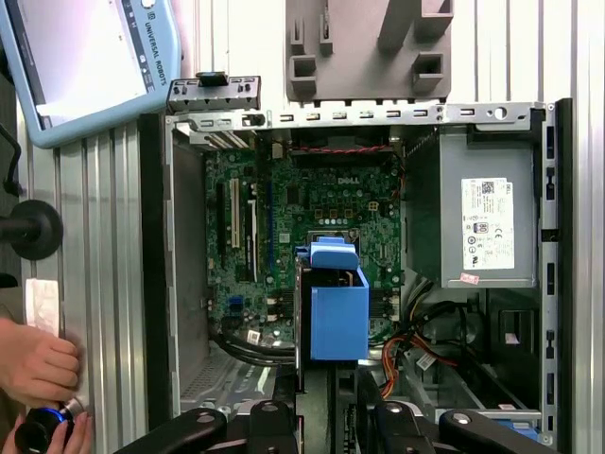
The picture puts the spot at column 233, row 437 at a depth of 0.103 meters.
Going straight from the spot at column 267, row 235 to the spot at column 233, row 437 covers 0.345 meters.
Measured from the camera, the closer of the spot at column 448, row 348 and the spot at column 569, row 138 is the spot at column 569, row 138.
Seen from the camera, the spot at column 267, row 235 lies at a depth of 0.443 meters.
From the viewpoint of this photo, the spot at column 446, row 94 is 0.462 meters away.
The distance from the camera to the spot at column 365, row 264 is 0.465 meters.
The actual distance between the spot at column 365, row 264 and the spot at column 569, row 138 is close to 0.246 meters.
